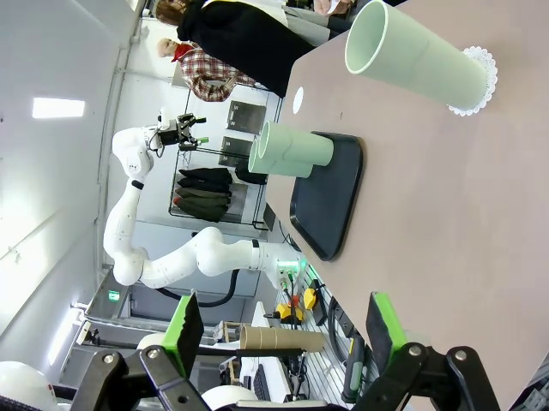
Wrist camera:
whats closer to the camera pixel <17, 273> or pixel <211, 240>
Pixel <211, 240>.
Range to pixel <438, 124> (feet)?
About 1.2 feet.
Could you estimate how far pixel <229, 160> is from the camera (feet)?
About 14.9 feet.
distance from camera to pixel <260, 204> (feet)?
About 16.3 feet.
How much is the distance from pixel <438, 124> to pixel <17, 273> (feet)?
About 10.2 feet.
